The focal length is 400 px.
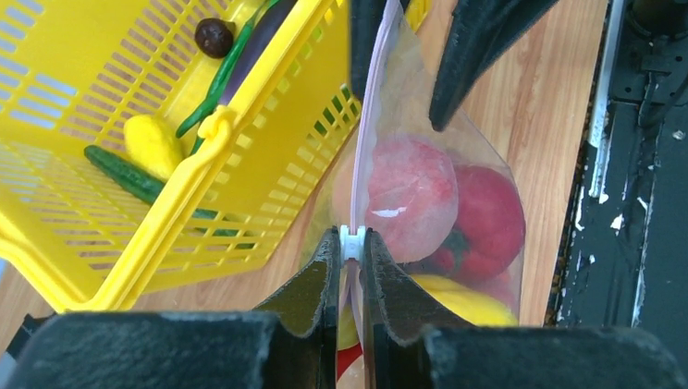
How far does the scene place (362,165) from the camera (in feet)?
0.48

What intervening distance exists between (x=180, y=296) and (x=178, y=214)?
0.30 meters

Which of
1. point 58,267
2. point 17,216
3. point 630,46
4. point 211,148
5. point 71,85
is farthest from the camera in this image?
point 71,85

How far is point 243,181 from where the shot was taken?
316 millimetres

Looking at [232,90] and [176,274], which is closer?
[176,274]

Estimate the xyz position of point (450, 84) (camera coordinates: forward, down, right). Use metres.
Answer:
(0.142, -0.040, 0.038)

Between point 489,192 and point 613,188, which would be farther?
point 613,188

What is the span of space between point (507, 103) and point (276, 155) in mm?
268

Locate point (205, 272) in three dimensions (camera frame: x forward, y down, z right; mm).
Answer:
(349, 67, -119)

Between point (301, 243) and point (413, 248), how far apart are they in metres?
0.28

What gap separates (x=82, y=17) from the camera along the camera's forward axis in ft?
1.39

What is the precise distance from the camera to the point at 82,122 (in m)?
0.48

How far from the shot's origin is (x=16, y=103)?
16.39 inches

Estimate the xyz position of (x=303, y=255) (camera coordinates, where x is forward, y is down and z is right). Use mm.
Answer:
(460, 70, -46)

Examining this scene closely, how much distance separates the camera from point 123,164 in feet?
1.50

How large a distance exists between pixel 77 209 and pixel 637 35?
577 mm

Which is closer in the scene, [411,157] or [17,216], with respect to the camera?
[411,157]

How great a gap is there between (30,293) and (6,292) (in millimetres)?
45

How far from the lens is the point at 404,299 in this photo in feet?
0.28

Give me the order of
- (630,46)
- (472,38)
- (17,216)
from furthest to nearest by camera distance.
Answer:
(630,46)
(17,216)
(472,38)

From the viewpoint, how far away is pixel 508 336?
3.3 centimetres

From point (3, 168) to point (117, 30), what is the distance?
19.9cm

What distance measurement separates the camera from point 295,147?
0.36m
